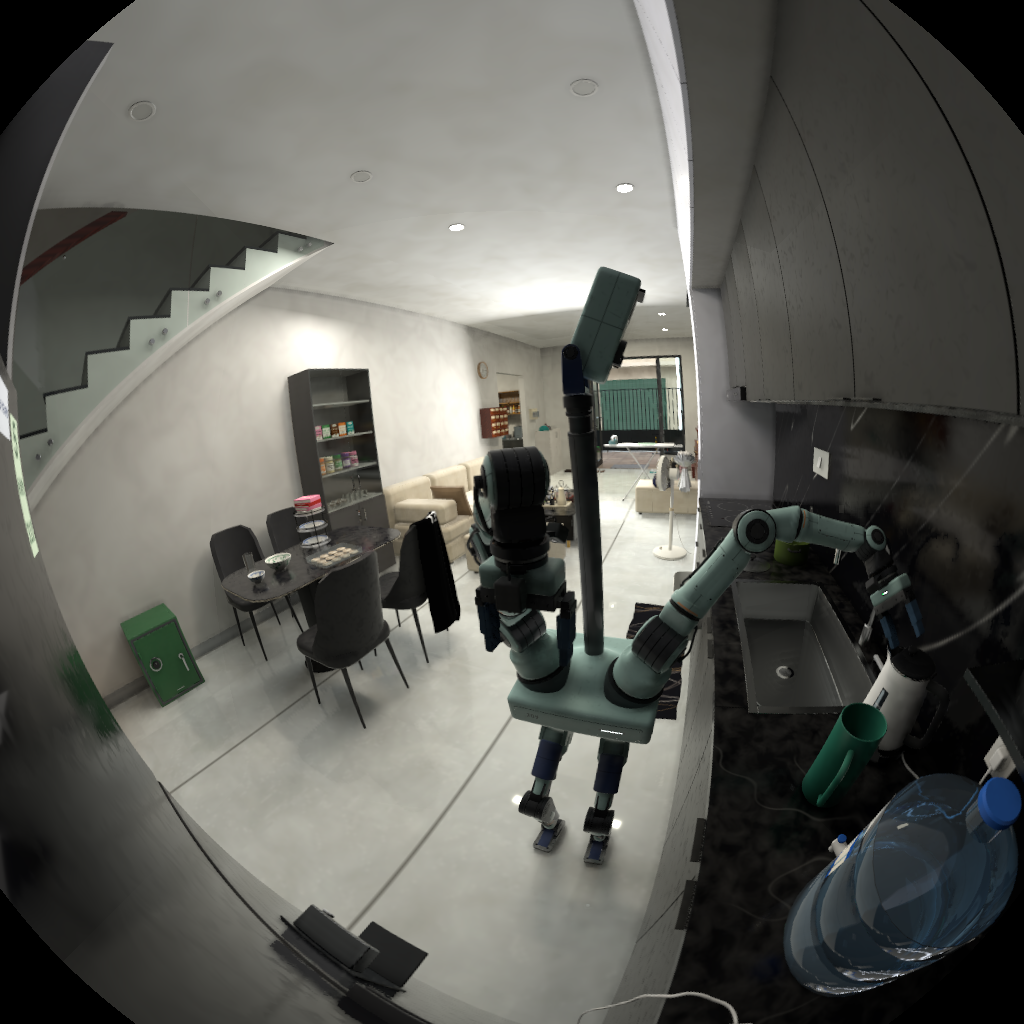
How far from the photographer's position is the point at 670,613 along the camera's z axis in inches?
29.74

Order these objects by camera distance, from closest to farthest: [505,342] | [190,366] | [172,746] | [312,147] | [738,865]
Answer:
[738,865] < [312,147] < [172,746] < [190,366] < [505,342]

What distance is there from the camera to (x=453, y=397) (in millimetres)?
5513

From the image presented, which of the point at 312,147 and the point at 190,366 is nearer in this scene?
the point at 312,147

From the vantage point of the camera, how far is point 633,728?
2.526 ft

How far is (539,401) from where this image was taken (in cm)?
867.4

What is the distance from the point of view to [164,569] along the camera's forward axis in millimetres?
2012

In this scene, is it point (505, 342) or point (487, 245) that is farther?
point (505, 342)

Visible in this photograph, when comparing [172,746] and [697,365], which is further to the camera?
[697,365]

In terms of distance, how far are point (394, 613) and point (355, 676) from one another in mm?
844

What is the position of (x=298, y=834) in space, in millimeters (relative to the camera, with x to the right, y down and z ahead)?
(-901, 1360, 1026)

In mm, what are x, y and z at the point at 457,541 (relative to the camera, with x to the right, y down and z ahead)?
(-567, 307, 3949)

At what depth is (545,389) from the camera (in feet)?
29.102

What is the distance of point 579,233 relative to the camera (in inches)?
99.92

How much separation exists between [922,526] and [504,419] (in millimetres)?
6378

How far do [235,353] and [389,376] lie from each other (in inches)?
79.42

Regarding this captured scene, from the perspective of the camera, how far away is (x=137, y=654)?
4.887 feet

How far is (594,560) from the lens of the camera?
31.92 inches

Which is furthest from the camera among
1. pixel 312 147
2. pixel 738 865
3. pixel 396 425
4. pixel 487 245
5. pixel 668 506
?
pixel 668 506

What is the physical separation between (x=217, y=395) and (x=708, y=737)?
362.3cm

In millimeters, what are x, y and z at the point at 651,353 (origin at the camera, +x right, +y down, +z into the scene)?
(3086, -3506, 7599)

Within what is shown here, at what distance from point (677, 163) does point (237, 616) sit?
394.9cm

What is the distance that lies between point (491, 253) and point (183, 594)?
386.3 centimetres
